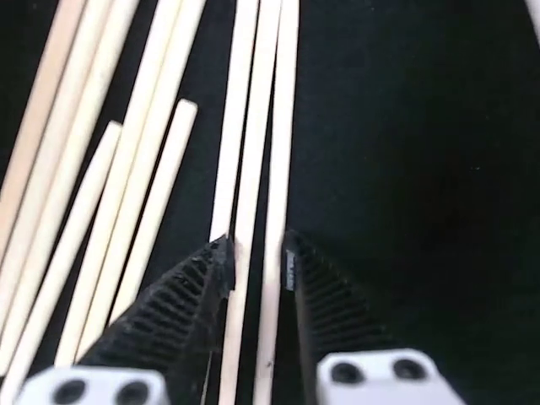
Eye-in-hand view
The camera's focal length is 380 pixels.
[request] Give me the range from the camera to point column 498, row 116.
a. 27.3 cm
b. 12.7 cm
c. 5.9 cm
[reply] b.
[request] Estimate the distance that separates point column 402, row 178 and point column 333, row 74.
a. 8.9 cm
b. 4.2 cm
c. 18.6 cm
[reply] b.
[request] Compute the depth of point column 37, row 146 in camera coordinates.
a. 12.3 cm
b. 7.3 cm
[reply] a.
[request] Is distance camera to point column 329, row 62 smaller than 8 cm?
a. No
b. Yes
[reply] a.
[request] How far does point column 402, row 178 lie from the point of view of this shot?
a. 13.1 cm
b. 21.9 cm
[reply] a.
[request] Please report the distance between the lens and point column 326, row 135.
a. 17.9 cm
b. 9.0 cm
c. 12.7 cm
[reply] c.
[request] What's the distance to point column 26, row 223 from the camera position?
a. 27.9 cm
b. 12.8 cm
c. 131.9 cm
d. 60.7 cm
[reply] b.
